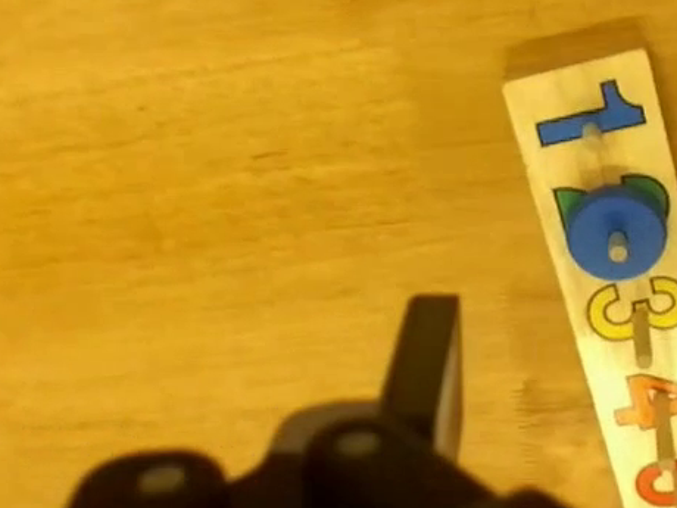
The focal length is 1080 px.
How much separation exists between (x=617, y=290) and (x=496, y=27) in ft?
0.375

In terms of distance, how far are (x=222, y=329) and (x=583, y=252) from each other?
0.513 feet

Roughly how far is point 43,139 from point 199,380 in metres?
0.118

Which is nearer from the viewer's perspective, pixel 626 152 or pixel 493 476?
pixel 626 152

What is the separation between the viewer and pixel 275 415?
48.4cm

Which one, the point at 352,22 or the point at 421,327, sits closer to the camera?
the point at 421,327

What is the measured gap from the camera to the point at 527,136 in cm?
39.0

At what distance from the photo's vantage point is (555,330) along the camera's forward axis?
0.436 m

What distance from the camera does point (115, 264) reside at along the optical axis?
461 millimetres

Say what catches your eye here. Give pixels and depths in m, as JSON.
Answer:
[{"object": "disc", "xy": [590, 230], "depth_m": 0.393}, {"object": "board", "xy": [608, 361], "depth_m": 0.431}]

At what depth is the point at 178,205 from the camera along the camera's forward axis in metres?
0.442

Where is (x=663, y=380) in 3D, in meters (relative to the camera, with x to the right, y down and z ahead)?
(0.132, 0.053, 0.431)

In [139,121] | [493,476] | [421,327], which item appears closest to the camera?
[421,327]

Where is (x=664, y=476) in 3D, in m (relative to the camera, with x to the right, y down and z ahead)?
(0.140, 0.097, 0.454)

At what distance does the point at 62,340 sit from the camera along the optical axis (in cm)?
48.5

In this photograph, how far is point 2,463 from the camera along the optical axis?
0.525 metres

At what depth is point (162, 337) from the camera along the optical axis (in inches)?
18.67
